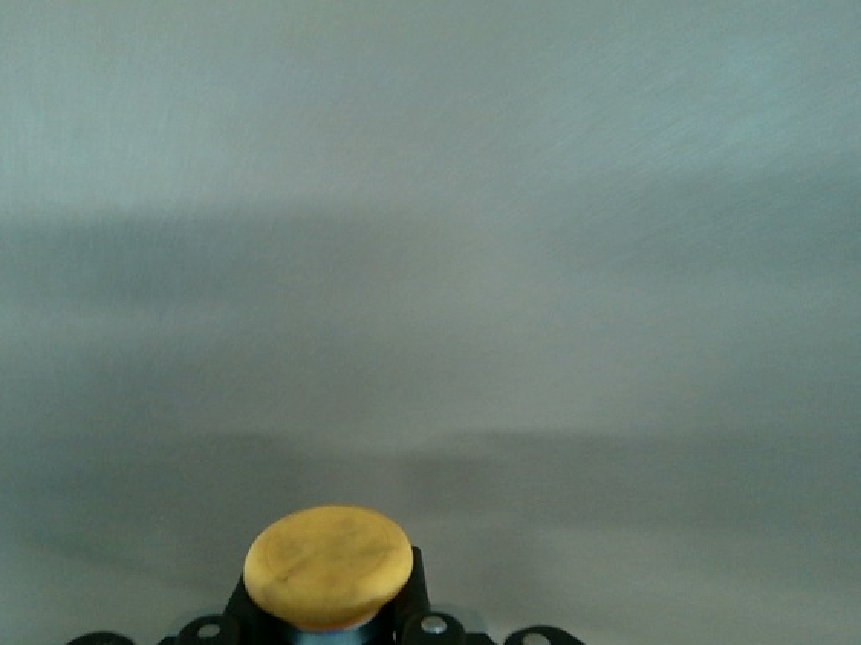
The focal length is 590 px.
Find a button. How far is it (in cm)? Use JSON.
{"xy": [321, 570], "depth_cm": 13.0}
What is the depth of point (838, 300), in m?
0.182
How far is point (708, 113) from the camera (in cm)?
17.3
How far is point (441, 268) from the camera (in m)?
0.194
